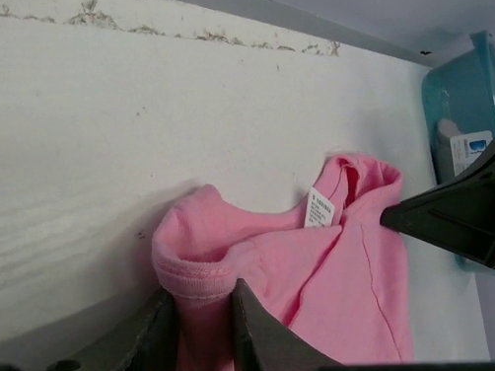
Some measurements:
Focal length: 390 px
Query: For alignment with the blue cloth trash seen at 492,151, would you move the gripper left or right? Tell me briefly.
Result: I don't see any blue cloth trash in this image.
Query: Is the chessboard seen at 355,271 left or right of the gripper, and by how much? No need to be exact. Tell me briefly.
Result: There isn't a chessboard in this view.
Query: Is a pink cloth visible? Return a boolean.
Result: true
